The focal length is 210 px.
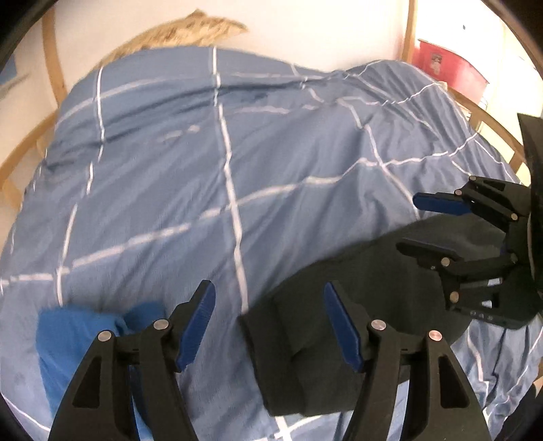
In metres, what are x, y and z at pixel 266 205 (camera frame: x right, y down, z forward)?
(-0.004, -0.033, 0.279)

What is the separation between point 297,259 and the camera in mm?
254

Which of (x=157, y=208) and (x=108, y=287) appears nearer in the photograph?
(x=108, y=287)

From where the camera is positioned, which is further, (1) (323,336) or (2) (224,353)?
(2) (224,353)

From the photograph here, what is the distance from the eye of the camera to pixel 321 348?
0.16m

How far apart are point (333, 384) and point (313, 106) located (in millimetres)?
600

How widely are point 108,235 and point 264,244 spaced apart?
237 mm

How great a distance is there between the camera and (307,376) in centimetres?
14.6

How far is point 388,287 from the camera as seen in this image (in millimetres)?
211

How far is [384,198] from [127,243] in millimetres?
400

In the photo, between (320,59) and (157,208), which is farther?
(320,59)

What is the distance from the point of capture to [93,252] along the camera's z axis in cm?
22.8

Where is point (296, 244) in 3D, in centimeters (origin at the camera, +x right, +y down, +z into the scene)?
(3.4, 1.7, 26.3)

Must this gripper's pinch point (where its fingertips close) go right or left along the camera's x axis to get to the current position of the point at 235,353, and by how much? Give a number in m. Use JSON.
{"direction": "left", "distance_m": 0.035}

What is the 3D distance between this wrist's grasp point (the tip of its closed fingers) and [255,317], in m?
0.06

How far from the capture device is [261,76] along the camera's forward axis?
532mm

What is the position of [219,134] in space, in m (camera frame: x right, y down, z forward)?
(-0.099, -0.190, 0.373)

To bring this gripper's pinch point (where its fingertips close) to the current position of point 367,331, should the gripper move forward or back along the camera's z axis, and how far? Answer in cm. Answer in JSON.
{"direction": "back", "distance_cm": 6.1}

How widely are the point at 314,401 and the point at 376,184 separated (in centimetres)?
33.2

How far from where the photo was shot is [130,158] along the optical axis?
347 mm

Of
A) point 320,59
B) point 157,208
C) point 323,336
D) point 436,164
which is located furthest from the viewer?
point 320,59

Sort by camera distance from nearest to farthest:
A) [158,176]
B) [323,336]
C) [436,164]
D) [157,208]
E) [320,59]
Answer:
[323,336], [157,208], [158,176], [436,164], [320,59]

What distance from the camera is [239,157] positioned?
1.066 feet

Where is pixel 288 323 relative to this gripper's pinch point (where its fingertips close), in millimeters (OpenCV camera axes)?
(16, 44, 34)

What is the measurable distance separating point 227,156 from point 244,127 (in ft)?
0.37

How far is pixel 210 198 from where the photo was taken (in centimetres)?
27.9

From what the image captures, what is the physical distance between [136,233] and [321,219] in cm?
26.0
